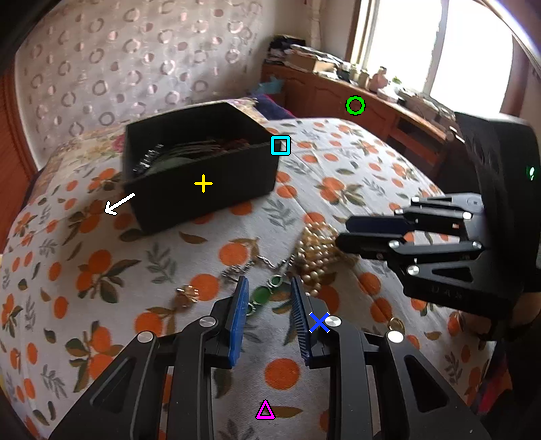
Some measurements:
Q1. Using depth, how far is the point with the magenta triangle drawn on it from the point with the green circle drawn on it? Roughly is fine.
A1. Somewhere around 154 centimeters.

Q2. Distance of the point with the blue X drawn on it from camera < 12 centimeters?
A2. Yes

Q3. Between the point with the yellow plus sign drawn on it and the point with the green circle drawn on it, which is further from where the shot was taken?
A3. The point with the green circle drawn on it is further.

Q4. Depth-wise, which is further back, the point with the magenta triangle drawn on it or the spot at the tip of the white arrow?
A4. The spot at the tip of the white arrow sits farther back.

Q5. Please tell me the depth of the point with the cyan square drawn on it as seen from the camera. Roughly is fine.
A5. I'd estimate 16 centimeters.

